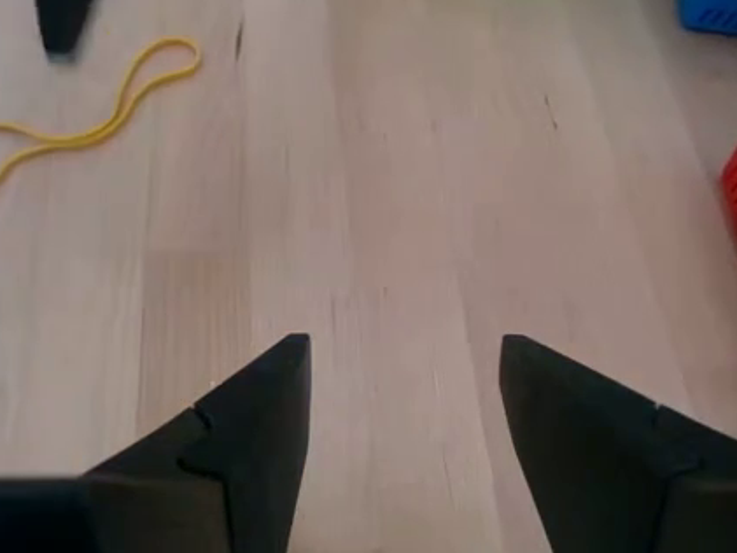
| camera depth of the surface at (513, 511) | 9.0in. |
| the surface at (95, 56) distance from viewpoint | 11.6in. |
| the surface at (175, 294) camera distance | 9.9in. |
